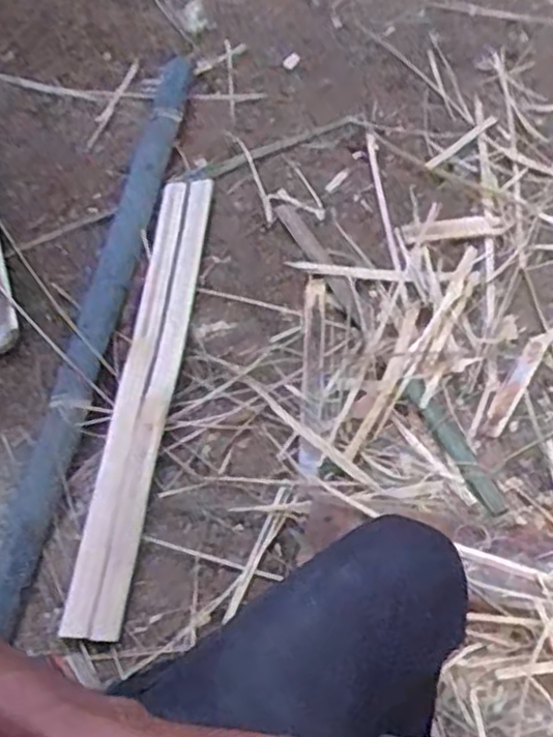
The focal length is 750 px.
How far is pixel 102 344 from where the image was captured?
0.969m

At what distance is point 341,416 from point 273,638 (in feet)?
1.167

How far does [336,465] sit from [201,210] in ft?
1.335

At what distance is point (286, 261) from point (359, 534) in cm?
45.1

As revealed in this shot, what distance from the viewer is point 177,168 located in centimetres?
111.5

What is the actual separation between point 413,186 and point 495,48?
34.1cm

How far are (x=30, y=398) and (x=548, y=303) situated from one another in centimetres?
64.6

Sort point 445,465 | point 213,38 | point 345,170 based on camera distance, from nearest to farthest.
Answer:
1. point 445,465
2. point 345,170
3. point 213,38

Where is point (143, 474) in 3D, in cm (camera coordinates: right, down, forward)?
(-15.0, 12.2, 85.5)

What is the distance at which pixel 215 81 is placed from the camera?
48.05 inches

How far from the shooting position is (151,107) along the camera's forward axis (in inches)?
46.12

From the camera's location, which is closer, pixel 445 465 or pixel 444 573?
pixel 444 573

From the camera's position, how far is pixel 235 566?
78.8 centimetres

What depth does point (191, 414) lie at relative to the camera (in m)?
0.909

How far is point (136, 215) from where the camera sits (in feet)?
3.479

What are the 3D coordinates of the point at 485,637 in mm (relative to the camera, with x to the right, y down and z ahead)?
(209, 269, 714)

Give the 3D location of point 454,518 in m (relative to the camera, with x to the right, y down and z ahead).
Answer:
(0.189, 0.159, 0.772)

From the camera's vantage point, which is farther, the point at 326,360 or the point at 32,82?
the point at 32,82

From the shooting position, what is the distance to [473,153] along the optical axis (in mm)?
1055

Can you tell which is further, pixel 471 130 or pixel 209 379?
pixel 471 130

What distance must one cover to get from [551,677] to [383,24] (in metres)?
1.015

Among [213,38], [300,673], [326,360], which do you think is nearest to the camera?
[300,673]

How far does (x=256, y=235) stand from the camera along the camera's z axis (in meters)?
1.001
